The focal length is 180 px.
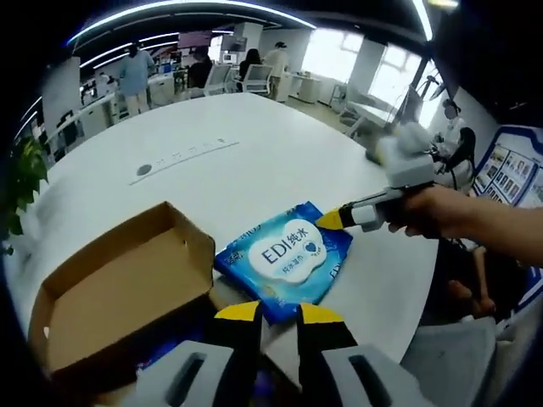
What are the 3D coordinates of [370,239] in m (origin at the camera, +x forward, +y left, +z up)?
(0.304, -0.170, -0.035)

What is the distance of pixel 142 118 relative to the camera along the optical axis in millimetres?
499

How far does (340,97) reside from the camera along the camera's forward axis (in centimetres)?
336.2

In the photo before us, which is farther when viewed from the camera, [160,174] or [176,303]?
[160,174]

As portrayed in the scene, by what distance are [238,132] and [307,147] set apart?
0.206 meters

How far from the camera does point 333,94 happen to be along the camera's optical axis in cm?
341.3

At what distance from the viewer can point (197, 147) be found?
386 mm

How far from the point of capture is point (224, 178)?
1.083 ft

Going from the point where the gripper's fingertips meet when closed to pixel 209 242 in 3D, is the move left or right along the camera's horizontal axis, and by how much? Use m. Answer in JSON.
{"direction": "left", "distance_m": 0.048}

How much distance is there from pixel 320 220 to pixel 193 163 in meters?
0.294

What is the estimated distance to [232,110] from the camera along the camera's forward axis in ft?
1.953

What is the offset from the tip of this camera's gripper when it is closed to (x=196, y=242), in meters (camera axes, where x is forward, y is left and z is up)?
(0.016, 0.069, 0.032)

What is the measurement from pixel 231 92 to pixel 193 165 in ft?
8.726

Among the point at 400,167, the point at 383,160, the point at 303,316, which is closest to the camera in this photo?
the point at 303,316

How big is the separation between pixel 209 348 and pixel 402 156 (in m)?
0.235

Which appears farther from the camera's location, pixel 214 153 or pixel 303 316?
pixel 214 153

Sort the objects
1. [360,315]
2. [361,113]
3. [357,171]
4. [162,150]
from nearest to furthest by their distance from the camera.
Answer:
[360,315] → [162,150] → [357,171] → [361,113]

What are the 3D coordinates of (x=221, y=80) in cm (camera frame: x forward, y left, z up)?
(176.7, 79.9, 190.2)

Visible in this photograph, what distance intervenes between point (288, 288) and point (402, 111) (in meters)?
0.847

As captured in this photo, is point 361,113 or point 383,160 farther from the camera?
point 361,113

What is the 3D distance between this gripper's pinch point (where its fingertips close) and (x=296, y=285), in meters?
0.074

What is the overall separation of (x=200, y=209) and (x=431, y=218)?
0.330 m

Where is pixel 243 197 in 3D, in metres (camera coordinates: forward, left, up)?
(0.308, 0.063, 0.042)

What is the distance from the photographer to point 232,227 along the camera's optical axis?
264 mm

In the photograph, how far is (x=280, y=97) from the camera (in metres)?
2.945

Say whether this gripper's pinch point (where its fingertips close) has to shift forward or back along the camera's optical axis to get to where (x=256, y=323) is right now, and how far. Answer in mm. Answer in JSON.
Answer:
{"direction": "back", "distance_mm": 42}

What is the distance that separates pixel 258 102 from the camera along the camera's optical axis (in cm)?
73.4
